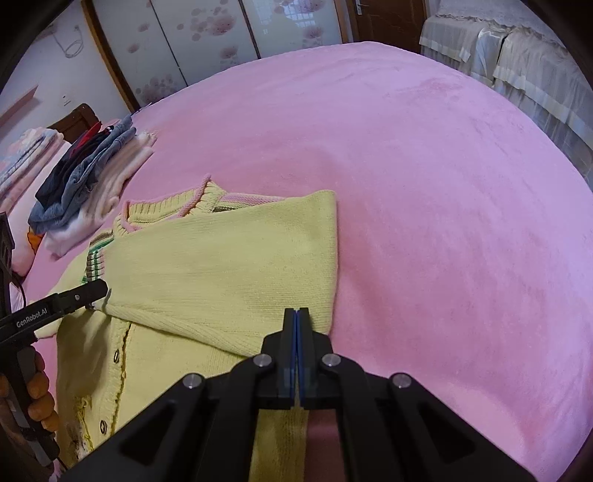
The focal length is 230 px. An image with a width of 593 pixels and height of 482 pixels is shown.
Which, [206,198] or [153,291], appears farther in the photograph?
[206,198]

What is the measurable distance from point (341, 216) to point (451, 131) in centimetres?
18.4

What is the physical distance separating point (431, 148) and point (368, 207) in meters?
0.11

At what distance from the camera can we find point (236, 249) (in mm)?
157

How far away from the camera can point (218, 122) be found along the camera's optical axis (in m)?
0.33

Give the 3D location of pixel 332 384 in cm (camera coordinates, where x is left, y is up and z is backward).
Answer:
(-1.2, -4.4, -6.9)

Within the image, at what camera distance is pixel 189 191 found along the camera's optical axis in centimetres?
21.2

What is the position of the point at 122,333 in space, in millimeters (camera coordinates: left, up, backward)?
(145, -64, -139)

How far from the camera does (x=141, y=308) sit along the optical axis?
0.471 feet

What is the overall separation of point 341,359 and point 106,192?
1.395 feet

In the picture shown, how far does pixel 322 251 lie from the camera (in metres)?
0.14

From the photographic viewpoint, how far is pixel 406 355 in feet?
0.33

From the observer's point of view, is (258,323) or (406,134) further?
(406,134)

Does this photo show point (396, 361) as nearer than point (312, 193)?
Yes

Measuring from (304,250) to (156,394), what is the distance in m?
0.14

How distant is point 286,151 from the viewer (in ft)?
0.72

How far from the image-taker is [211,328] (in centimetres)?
12.7

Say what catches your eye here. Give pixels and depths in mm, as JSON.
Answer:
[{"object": "cardigan", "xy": [222, 267], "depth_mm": 151}]
